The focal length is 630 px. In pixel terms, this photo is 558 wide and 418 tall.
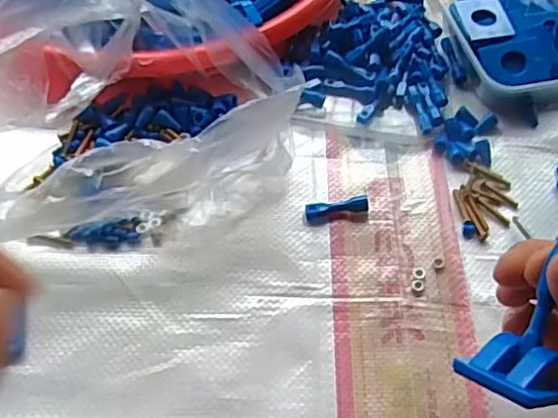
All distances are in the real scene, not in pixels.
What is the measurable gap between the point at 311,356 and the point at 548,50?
0.855 feet

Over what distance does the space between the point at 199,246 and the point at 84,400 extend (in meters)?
0.100

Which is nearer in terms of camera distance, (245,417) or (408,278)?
(245,417)

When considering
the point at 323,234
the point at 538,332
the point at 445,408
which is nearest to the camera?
the point at 538,332

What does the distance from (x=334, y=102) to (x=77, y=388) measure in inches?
9.12

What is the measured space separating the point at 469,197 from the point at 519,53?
112mm

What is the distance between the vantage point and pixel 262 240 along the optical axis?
14.25 inches

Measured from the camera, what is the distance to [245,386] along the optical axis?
0.311 meters

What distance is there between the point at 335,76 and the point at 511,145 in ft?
0.416

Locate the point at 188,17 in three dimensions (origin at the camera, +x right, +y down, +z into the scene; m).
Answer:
(-0.052, -0.114, 0.380)

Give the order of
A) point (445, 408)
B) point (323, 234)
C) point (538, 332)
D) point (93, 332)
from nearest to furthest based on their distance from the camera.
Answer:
point (538, 332), point (445, 408), point (93, 332), point (323, 234)

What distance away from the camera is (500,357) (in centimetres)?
21.9

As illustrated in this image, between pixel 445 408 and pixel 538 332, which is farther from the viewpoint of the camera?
pixel 445 408

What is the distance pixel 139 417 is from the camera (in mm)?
301

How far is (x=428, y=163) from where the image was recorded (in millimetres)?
394

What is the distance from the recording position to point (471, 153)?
1.285ft

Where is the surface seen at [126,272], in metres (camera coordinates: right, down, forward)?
(-0.081, 0.035, 0.351)

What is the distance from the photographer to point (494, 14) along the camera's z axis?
16.72 inches

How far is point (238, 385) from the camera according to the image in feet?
1.023

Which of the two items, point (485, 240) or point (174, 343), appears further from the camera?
point (485, 240)

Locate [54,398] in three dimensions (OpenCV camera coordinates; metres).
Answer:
(-0.104, 0.089, 0.306)

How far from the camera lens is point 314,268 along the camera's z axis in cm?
35.1

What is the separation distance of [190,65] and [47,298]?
0.530 ft
